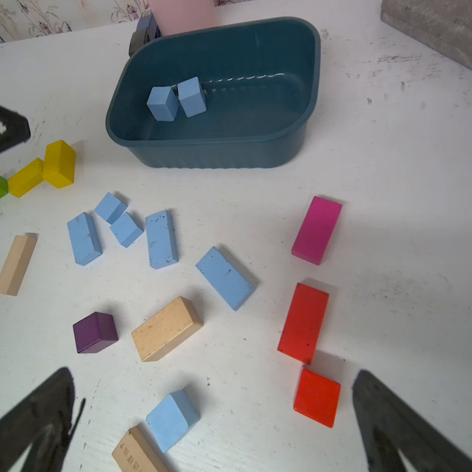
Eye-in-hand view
> How far forward is the magenta block at pixel (321,217), measured from the fingertips along where the gripper points? Give it in metres. Format: JSON
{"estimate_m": 0.183}
> I need the approach-axis distance from the fingertips to the small cube at pixel (161,100). Give it in metres. Format: JSON
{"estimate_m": 0.337}
> I need the approach-axis distance from the fingertips to the plain wooden block at pixel (174,323). Give it in metres. Format: JSON
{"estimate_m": 0.126}
> Relative to the gripper, is the small cube at pixel (161,100) on the left? Format: JSON
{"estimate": true}
> How far should the hand move laterally to line up with the plain wooden block at pixel (174,323)? Give it in metres. Format: JSON Count right as positive.
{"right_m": -0.038}
> How much higher or lower than the tool line is the small cube at pixel (161,100), as seen by the wrist camera? Give it in metres. Format: JSON Use signs: + is down.
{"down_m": -0.078}
